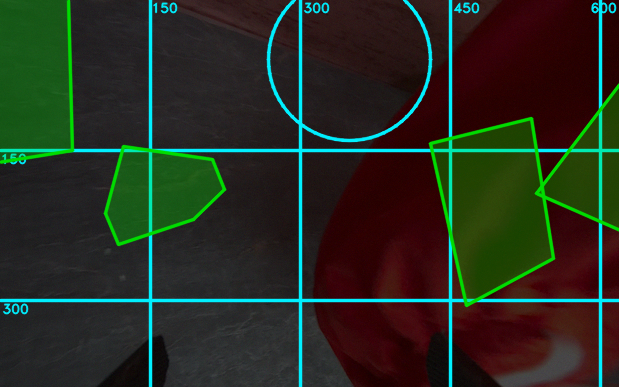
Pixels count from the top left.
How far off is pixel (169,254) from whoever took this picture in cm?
29.9 centimetres
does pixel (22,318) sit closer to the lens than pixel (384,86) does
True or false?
true
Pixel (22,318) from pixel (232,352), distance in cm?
18.0 centimetres
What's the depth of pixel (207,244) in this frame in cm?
32.1 centimetres
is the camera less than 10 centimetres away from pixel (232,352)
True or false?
false
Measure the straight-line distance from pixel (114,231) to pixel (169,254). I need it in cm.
5.9 centimetres
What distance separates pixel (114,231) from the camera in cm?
28.5 centimetres
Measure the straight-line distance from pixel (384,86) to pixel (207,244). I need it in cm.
47.3 centimetres
